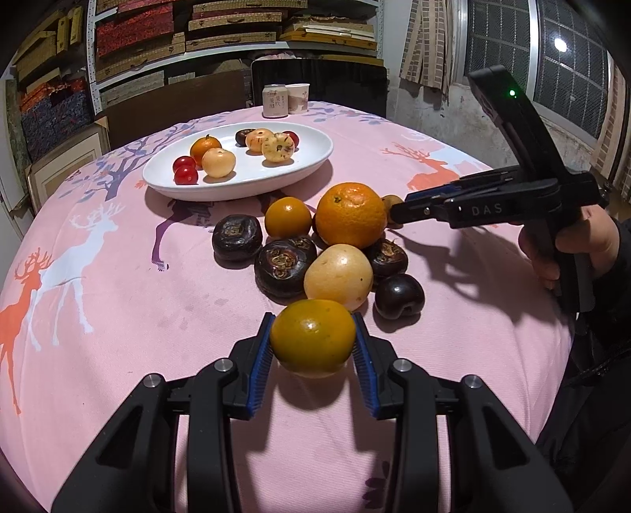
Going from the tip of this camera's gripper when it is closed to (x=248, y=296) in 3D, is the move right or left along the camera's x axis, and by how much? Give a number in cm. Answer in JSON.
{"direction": "left", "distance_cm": 4.2}

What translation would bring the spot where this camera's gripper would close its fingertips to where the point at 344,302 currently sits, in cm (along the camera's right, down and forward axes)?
(1.8, -1.2, 0.1)

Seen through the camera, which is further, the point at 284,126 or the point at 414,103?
the point at 414,103

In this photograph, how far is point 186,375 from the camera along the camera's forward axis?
4.53 inches

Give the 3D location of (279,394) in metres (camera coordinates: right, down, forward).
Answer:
(-0.017, 0.070, 0.113)

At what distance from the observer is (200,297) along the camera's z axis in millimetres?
156

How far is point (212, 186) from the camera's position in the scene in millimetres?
195

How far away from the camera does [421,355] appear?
0.13m

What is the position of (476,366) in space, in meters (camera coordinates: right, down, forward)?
(0.104, 0.067, 0.117)

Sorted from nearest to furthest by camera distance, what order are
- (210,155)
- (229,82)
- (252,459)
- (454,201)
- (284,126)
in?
1. (252,459)
2. (454,201)
3. (210,155)
4. (284,126)
5. (229,82)

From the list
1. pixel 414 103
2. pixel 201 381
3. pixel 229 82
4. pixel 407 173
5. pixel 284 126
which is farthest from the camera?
pixel 414 103

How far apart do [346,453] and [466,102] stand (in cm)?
170.4

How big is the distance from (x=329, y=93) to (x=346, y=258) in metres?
1.57

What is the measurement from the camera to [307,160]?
0.30 metres

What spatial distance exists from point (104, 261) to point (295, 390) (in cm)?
21.7

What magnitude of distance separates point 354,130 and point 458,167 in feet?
0.72

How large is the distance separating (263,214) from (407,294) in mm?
153

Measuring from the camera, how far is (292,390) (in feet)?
0.38

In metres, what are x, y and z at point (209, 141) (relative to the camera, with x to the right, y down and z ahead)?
(-0.138, -0.159, 0.277)

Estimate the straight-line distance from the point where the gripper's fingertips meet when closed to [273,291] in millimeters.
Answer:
36

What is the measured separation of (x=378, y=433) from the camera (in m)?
0.10

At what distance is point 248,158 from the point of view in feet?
1.02

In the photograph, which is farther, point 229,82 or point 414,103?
point 414,103

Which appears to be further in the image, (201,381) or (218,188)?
(218,188)

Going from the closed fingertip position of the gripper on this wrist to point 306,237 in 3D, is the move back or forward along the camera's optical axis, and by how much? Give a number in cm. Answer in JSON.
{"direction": "forward", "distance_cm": 5.1}

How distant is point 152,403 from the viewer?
51 millimetres

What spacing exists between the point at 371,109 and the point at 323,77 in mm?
480
